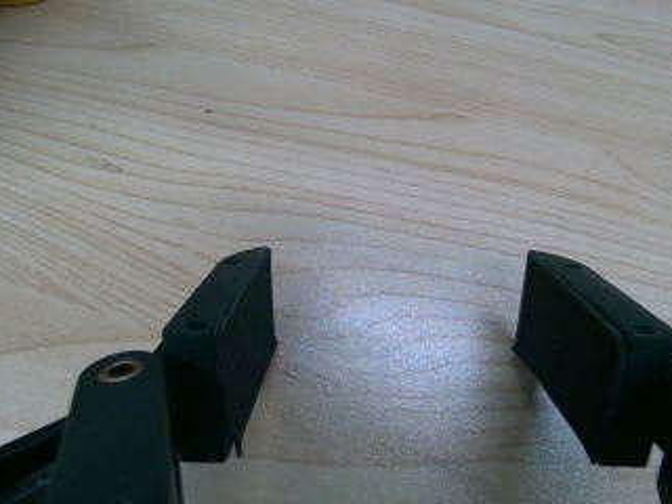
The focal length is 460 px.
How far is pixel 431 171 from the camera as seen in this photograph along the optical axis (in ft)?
0.442

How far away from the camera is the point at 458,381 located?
103 millimetres

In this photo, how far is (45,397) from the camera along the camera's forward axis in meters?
0.104

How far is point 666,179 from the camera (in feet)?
0.433

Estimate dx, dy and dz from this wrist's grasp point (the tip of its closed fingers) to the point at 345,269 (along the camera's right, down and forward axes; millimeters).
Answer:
(-12, -2, 7)

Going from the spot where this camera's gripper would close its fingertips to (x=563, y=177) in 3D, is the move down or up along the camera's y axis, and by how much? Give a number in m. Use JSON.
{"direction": "up", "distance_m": 0.029}

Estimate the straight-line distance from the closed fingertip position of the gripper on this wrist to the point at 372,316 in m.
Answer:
0.011

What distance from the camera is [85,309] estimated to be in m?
0.114

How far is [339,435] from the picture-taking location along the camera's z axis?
98 mm

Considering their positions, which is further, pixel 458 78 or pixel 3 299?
pixel 458 78

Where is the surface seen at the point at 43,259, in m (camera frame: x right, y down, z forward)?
(-0.076, 0.002, 0.122)

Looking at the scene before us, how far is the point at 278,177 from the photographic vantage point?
0.441 ft

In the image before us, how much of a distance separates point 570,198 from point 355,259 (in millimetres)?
66

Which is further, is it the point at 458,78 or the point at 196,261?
the point at 458,78

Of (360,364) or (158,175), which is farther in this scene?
(158,175)

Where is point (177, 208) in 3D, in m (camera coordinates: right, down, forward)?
(-0.044, -0.012, 0.129)

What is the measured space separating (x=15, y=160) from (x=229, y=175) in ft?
0.211

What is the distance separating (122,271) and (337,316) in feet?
0.185

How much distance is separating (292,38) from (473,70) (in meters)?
0.066

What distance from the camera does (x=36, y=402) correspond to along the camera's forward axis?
0.103 m

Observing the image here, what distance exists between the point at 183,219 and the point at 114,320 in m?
0.032

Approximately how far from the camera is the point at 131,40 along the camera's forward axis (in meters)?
0.168

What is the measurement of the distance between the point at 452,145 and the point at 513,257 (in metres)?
0.041

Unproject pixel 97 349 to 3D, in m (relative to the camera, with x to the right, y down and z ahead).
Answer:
(-0.056, 0.023, 0.109)

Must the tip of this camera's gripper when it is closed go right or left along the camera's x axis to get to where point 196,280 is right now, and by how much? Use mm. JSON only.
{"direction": "left", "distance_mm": 50}
